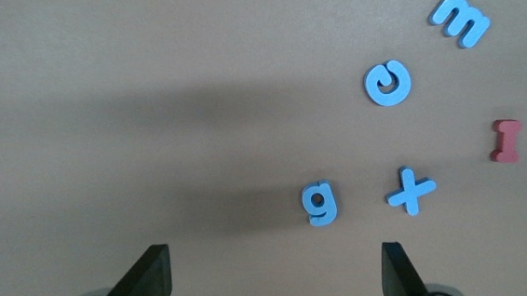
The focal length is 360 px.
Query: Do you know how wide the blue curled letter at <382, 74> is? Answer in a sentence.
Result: Side to side, the width of the blue curled letter at <382, 74> is about 31 millimeters.
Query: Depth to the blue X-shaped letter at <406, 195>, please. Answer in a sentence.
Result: In this image, the depth of the blue X-shaped letter at <406, 195> is roughly 271 millimeters.
